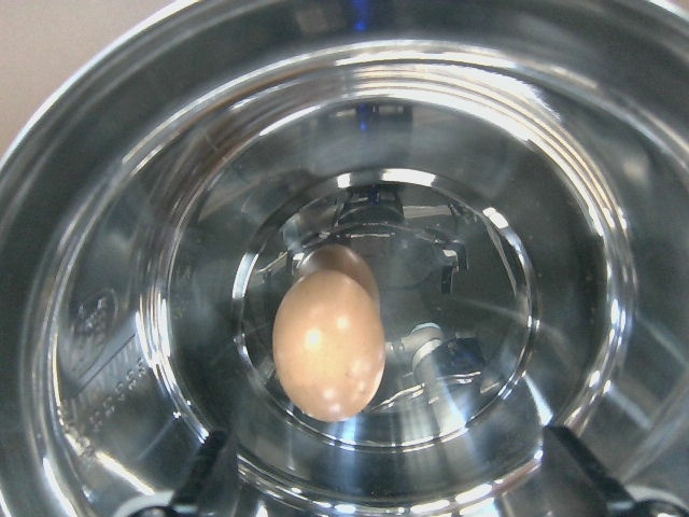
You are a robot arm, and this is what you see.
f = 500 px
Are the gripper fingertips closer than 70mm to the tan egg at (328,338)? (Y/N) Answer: Y
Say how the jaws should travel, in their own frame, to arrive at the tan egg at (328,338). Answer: 19mm left, then 27mm up, then 22mm forward
